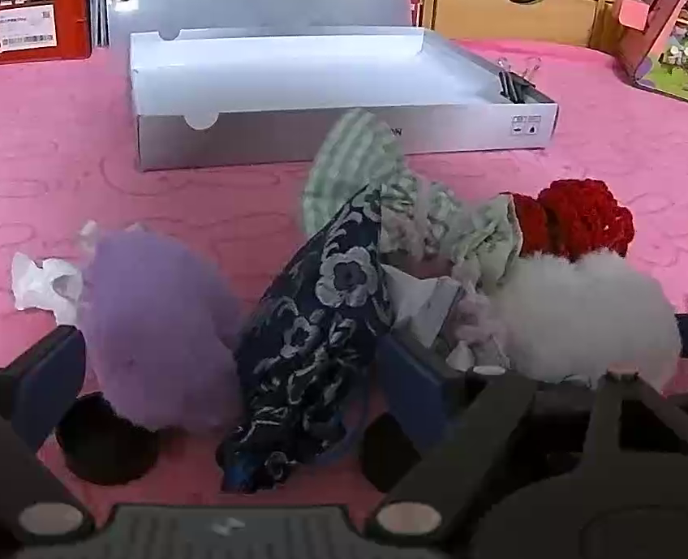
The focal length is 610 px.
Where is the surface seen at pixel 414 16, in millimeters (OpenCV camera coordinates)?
(87, -291, 638)

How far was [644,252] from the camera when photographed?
0.334 m

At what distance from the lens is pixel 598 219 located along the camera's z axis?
0.891 ft

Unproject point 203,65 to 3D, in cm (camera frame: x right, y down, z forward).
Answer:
(-12.3, -19.2, 50.9)

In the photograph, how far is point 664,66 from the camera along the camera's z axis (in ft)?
2.027

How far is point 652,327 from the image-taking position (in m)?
0.210

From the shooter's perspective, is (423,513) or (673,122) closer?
(423,513)

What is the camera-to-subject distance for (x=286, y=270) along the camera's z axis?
20.5cm

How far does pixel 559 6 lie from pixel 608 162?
344mm

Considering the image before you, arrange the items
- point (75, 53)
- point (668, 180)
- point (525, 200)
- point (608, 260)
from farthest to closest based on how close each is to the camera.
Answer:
point (75, 53) > point (668, 180) > point (525, 200) > point (608, 260)

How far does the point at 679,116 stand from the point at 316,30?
0.404 metres

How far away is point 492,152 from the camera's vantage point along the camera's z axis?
0.420 m

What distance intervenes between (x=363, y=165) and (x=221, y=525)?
7.79 inches

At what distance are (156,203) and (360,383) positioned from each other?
0.186 metres

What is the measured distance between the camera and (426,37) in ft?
1.910

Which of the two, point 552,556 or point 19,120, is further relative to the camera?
point 19,120

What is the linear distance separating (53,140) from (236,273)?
194mm

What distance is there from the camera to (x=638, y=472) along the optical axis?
0.233 feet

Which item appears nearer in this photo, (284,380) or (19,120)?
(284,380)

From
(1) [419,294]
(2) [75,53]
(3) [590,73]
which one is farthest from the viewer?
(3) [590,73]

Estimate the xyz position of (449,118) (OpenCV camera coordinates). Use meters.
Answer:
(0.073, -0.105, 0.392)

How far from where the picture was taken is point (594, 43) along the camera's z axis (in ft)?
2.327

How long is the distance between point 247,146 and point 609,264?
221 millimetres
